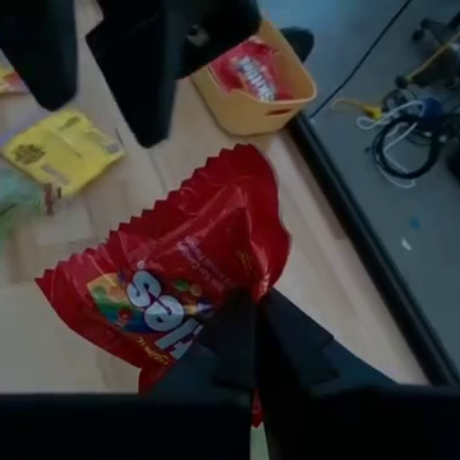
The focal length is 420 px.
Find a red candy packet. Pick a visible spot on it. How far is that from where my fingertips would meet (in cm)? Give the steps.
Where the fingertips would meet: pixel (243, 303), depth: about 10.9 cm
Red candy packet: pixel (137, 291), depth: about 10.9 cm
Ahead = object depth - fingertip depth = 10.9 - 10.9 = 0.0 cm
Right of the fingertips: about -2.8 cm
Down from the fingertips: about -0.3 cm
Straight-line distance = sqrt(ahead^2 + right^2 + down^2) = sqrt(0.0^2 + (-2.8)^2 + (-0.3)^2) = 2.8 cm
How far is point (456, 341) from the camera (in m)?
1.60
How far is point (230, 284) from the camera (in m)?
0.10
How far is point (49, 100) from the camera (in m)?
0.11
